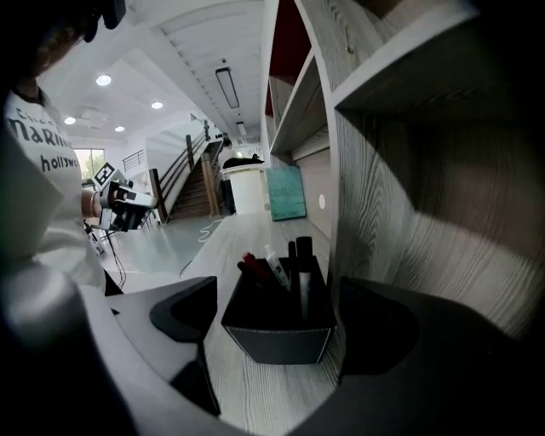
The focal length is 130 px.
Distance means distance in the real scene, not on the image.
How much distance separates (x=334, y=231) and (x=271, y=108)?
2.180 feet

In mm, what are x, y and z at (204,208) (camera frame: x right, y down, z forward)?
(-1690, -186, 2868)

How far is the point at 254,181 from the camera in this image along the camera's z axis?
112.0cm

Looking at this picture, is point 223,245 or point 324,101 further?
point 223,245

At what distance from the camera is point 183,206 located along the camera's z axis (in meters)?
2.904

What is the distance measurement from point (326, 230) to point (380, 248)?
0.956ft

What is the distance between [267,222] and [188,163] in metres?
4.099

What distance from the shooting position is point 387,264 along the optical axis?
5.31 inches

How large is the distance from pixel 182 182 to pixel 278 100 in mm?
3939

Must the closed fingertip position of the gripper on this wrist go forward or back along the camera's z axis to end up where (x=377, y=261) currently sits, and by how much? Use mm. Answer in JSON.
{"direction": "forward", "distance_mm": 24}

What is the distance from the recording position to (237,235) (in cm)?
51.7

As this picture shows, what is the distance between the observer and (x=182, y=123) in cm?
304.8

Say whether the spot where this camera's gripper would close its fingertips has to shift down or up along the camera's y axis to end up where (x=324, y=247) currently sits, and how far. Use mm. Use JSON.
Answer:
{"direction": "down", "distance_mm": 41}

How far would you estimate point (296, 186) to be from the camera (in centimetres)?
60.4

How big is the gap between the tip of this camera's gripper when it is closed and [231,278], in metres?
0.229

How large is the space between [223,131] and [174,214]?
300.2cm

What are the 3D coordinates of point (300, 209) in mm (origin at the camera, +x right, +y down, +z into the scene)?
(120, -29, 605)

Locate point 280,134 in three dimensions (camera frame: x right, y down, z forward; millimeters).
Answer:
(16, -236, 338)

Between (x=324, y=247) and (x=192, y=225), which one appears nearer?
(x=324, y=247)

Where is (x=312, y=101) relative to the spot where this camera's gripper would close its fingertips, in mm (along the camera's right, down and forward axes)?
(68, -236, 55)

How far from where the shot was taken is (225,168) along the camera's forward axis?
100.5 centimetres

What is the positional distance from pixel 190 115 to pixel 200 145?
42.82 inches

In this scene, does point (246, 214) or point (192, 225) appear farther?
point (192, 225)

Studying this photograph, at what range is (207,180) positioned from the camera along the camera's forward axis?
89.56 inches

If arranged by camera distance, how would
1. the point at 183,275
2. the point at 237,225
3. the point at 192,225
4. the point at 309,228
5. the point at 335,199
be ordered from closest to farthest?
the point at 335,199 → the point at 183,275 → the point at 309,228 → the point at 237,225 → the point at 192,225

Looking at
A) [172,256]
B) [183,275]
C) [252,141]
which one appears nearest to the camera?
[183,275]

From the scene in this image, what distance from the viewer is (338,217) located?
106 millimetres
